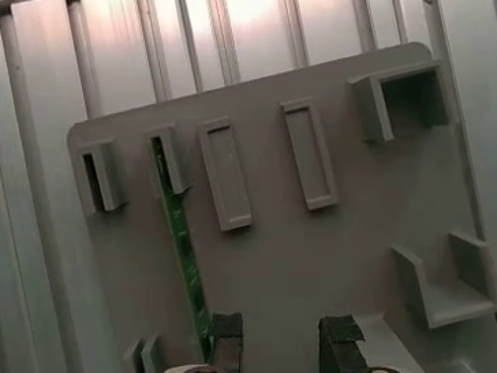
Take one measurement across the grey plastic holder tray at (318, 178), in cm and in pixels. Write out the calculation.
Real size ~ 20.5 cm
Edge pixels: (111, 308), (471, 219)
Apparent size = sqrt((471 - 111)**2 + (308 - 219)**2) = 371 px
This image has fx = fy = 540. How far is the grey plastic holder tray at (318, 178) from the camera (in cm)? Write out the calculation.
Distance = focal length * real size / apparent size = 540 * 20.5 / 371 = 29.8 cm
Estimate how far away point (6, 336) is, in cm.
30.4
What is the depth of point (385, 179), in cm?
29.8
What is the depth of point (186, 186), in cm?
28.8
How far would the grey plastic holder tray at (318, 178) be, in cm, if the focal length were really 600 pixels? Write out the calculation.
Distance = focal length * real size / apparent size = 600 * 20.5 / 371 = 33.2 cm
